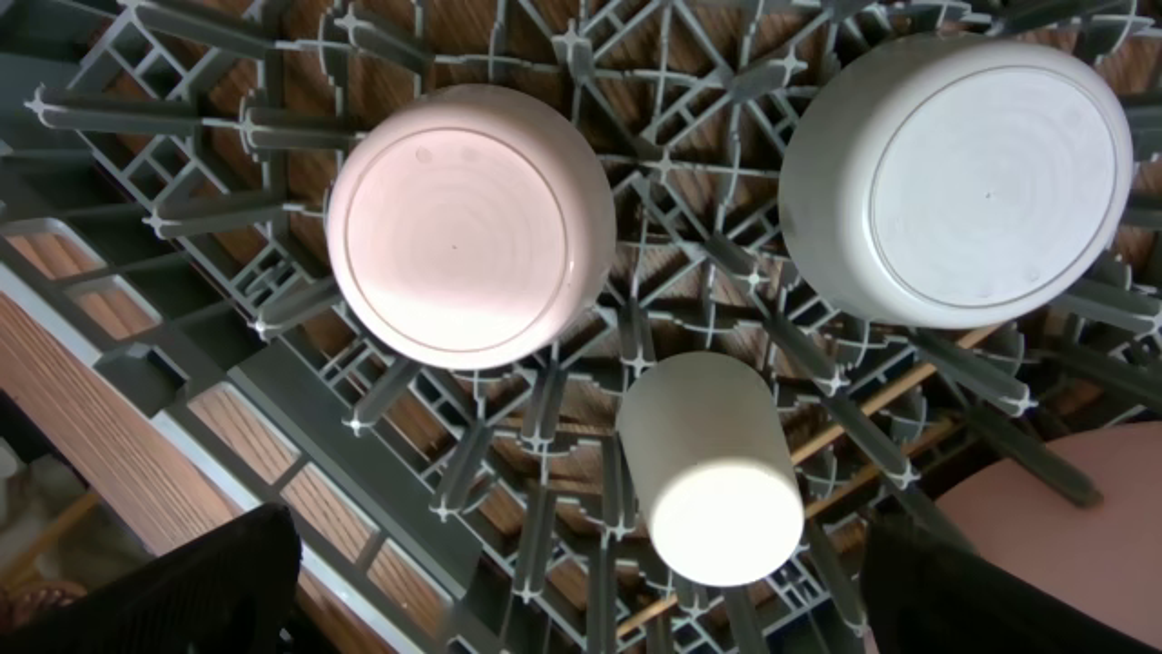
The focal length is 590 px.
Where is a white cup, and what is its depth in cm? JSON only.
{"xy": [703, 442], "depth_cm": 21.6}
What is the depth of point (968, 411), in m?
0.299
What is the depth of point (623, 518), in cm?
25.3
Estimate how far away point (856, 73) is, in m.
0.222
